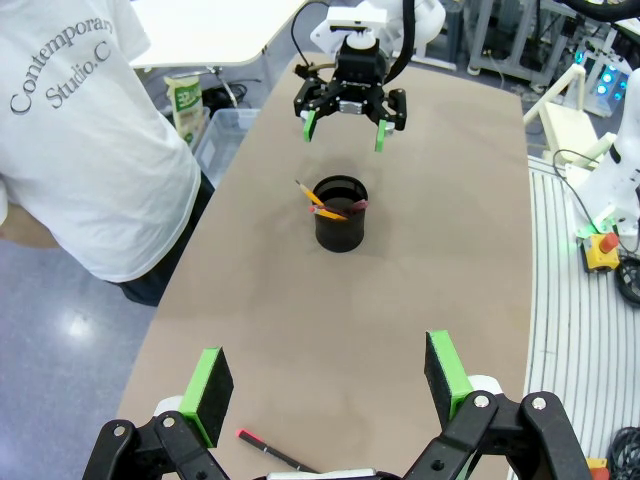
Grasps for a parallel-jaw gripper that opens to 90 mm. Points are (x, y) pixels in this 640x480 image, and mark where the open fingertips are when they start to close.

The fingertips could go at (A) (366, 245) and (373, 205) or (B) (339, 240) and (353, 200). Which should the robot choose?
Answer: B

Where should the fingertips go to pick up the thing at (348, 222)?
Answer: [[312, 221], [368, 212]]

